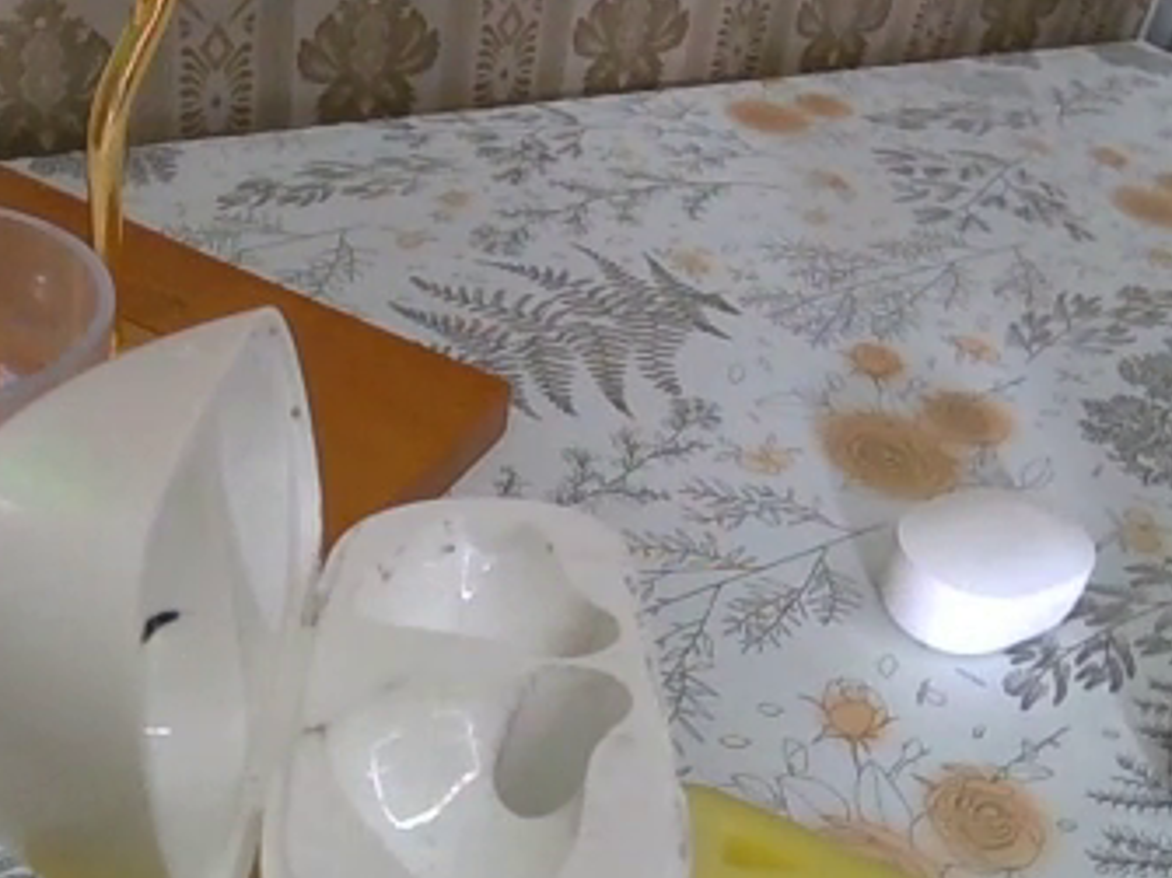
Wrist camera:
Looking at the gripper camera image, is the small white disc wider than 9 centimeters?
a) Yes
b) No
-> b)
Would the small white disc need to be nudged right or left to be horizontally centred in the image?
a) right
b) left
-> b)
